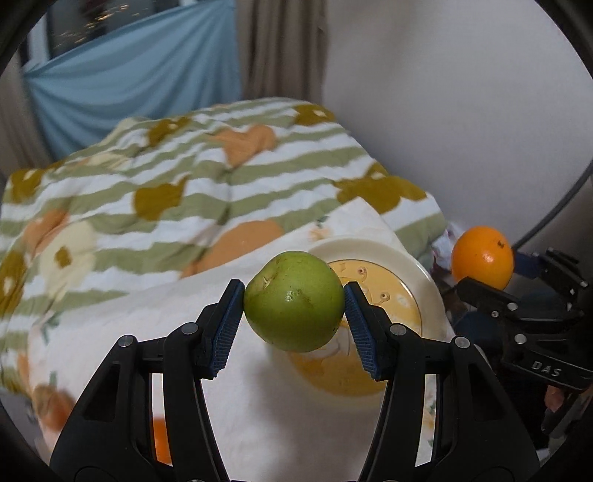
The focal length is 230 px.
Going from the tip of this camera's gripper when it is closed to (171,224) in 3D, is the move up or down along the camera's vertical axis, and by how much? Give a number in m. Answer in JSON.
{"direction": "up", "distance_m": 0.041}

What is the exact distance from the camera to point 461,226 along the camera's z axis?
2.020 feet

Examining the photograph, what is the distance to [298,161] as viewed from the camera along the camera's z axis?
2.294ft

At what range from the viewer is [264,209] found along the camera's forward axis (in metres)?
0.554

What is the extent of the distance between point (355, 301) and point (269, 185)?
22.62 inches

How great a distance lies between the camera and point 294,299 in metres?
0.093

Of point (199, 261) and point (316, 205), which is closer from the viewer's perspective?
point (199, 261)

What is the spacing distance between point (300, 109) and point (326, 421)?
1027mm

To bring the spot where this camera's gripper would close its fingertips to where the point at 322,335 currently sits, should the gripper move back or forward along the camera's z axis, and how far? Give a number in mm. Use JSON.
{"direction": "back", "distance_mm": 35}

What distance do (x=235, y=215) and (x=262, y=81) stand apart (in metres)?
0.893

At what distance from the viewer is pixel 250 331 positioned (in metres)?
0.223

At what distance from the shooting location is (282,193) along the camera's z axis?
0.597 m

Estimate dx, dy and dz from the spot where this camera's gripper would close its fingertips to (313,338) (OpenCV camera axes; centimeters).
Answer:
(0.9, 1.5, -3.6)

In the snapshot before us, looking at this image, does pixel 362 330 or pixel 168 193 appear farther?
pixel 168 193

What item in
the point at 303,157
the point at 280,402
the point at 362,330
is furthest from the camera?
the point at 303,157

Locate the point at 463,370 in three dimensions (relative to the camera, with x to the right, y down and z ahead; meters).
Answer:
(0.052, 0.045, 0.045)

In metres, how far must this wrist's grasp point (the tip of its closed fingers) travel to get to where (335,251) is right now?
0.143

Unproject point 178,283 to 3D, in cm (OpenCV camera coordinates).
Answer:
(-15.2, 7.4, 26.4)

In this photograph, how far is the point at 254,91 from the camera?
1075 millimetres

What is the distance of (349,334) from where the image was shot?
0.217 metres

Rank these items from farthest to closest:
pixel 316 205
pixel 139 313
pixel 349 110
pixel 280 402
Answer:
pixel 349 110, pixel 316 205, pixel 139 313, pixel 280 402

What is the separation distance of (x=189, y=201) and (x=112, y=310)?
0.324 m

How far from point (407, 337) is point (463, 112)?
713 millimetres

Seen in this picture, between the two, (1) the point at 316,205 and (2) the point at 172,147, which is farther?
(2) the point at 172,147

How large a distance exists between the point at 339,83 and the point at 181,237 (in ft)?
3.278

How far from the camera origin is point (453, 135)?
53.8 cm

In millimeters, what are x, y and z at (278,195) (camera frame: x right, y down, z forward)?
(-42, -82, 593)
